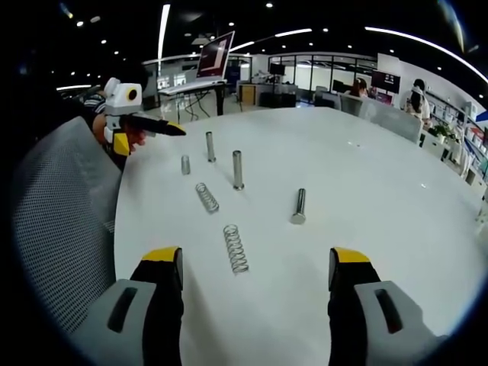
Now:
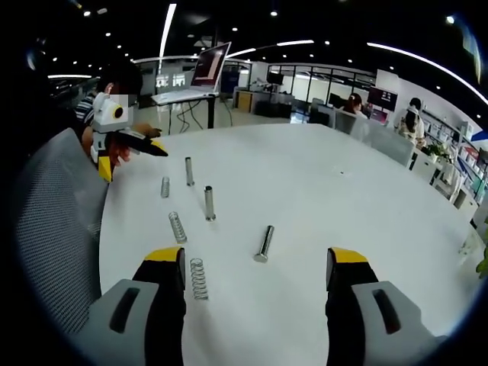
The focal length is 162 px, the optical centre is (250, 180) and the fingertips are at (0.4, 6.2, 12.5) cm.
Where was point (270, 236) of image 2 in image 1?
[303, 197]
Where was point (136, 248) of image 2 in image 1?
[157, 229]
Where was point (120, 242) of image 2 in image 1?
[138, 223]
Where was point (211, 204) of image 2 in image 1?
[240, 171]
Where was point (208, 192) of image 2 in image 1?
[237, 156]
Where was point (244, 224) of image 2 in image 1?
[274, 190]
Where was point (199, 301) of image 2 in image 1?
[238, 274]
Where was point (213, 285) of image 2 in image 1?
[253, 253]
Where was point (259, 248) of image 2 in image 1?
[294, 210]
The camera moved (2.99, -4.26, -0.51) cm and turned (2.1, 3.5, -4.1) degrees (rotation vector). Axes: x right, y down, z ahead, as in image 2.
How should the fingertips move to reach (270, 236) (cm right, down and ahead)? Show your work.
Same point in image 1: (303, 197)
Lens distortion: small
Without the rotation = (303, 197) rotated by (-2.1, -3.5, 4.1) degrees = (291, 206)
Disparity in y = 206 − 236 = -30 px
Pixels from centre = 206 − 180 = 26 px
Depth = (focal length × move down − pixels from centre × move ahead) ÷ disparity = (162 × (-4.26) − 26 × (-0.51)) ÷ (-30) = (-690.12 − (-13.26)) ÷ (-30) = -676.86 ÷ (-30) = 22.6 cm
Right of the camera ≈ 3.0 cm
Down from the camera ≈ 8.1 cm
From the fingertips = (right, down, depth) − fingertips = (3.0, 8.1, 22.6) − (0.4, 6.2, 12.5) = (2.6, 1.9, 10.1) cm
Between the fingers? no
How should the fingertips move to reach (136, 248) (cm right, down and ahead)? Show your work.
Same point in image 1: (157, 229)
Lens distortion: too large to triangulate
Depth ≈ 17.5 cm
Right of the camera ≈ -16.4 cm
Down from the camera ≈ 9.9 cm
From the fingertips = (right, down, depth) − fingertips = (-16.4, 9.9, 17.5) − (0.4, 6.2, 12.5) = (-16.8, 3.7, 5.0) cm
Between the fingers? no
